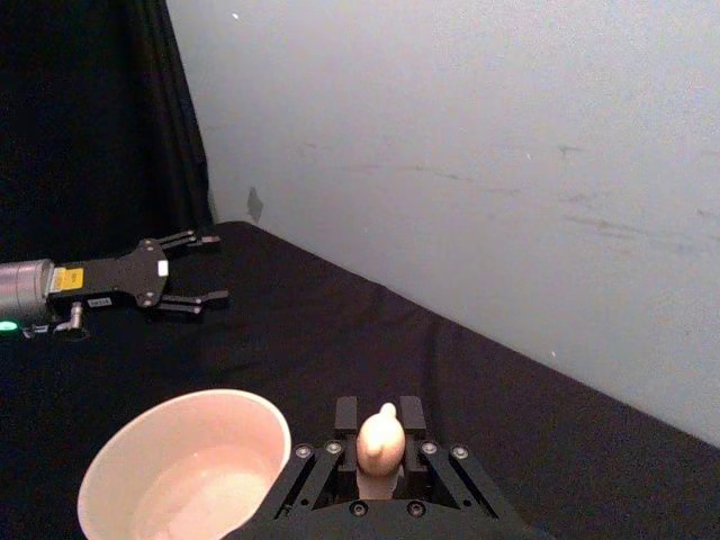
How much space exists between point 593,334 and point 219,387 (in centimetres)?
36.9

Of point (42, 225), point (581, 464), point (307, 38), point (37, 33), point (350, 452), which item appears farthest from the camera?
point (42, 225)

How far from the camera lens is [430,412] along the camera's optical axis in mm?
403

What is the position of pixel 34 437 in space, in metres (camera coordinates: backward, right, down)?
(-0.402, -0.296, 0.153)

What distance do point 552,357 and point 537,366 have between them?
20mm

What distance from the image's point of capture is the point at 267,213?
2.785 feet

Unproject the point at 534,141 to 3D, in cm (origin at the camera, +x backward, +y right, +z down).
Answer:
(-39.4, 15.8, -11.5)

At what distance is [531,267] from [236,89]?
60.1 centimetres

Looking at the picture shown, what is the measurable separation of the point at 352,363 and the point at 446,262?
0.539ft

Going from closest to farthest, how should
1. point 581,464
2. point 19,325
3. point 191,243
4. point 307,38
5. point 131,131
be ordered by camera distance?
point 581,464 → point 19,325 → point 191,243 → point 307,38 → point 131,131

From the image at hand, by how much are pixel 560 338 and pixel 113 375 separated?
1.552ft

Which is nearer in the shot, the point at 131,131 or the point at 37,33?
the point at 37,33

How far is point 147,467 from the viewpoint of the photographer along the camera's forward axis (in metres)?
0.320

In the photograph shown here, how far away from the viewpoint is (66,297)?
0.377m

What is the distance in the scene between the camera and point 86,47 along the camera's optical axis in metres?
0.834

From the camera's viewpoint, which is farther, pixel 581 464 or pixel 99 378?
pixel 99 378

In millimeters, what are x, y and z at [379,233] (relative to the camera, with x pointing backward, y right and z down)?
(-606, 30, -50)

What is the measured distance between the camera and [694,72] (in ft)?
0.961

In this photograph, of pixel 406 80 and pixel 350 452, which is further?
pixel 406 80

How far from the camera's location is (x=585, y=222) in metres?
0.382

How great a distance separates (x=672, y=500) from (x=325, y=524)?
335 mm

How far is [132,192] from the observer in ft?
3.143

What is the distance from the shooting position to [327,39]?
55.6 centimetres
